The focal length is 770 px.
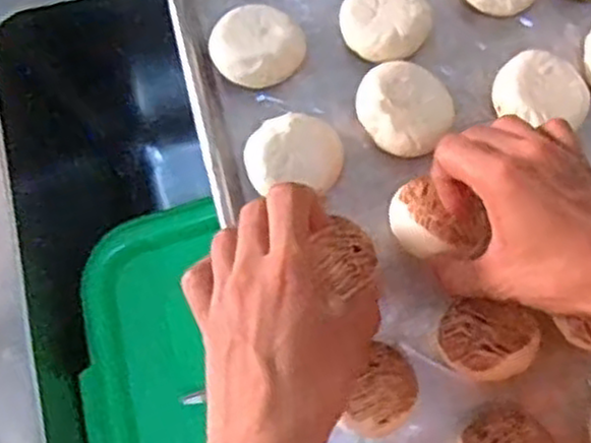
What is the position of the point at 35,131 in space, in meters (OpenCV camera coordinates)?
(-0.241, -0.084, 0.736)

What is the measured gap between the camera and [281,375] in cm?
35.4

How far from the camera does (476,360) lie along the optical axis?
423 mm

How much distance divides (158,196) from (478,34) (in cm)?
41.6

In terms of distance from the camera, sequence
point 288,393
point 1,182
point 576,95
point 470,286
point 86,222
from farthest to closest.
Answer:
point 86,222, point 1,182, point 576,95, point 470,286, point 288,393

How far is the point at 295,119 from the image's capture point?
18.07 inches

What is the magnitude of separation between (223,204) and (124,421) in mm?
171

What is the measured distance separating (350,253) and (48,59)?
1.470 ft

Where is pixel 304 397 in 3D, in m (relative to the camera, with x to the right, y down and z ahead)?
(0.005, 0.079, 0.356)

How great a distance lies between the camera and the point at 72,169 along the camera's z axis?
0.757 metres

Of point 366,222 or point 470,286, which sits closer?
point 470,286

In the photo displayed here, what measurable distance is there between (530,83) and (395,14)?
94 mm

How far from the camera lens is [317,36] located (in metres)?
0.502

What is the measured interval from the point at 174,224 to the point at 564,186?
30.0cm

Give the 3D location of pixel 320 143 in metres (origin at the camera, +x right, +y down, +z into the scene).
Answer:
(0.015, -0.047, 0.462)

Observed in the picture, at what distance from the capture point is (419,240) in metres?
0.444

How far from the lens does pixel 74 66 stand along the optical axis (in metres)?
0.762

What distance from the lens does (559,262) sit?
1.187ft

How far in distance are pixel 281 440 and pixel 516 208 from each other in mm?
153

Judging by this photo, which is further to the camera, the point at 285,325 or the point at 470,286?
the point at 470,286

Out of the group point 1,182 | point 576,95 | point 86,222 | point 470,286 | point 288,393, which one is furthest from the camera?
point 86,222

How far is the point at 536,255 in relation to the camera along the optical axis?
368 mm

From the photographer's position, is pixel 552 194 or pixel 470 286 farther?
pixel 470 286
